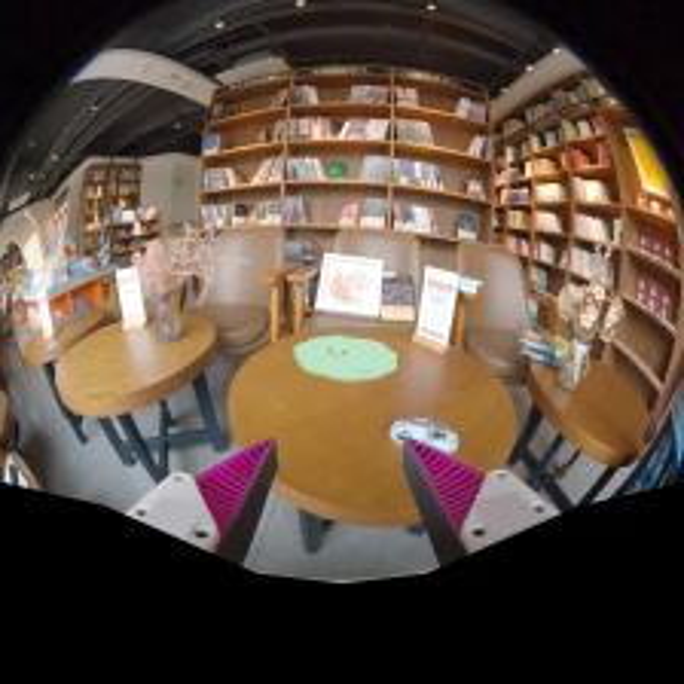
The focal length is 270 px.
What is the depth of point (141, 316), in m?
0.727
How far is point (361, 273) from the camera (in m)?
1.258
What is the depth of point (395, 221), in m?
1.978
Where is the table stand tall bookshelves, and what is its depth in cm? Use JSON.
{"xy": [343, 160], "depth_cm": 201.6}
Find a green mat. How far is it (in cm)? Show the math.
Location: (346, 358)
Opposite edges: (297, 358), (395, 358)
Apparent size = 395 - 297 = 98 px
Real size: about 23.8 cm
Distance = focal length * real size / apparent size = 270 * 23.8 / 98 = 65.6 cm
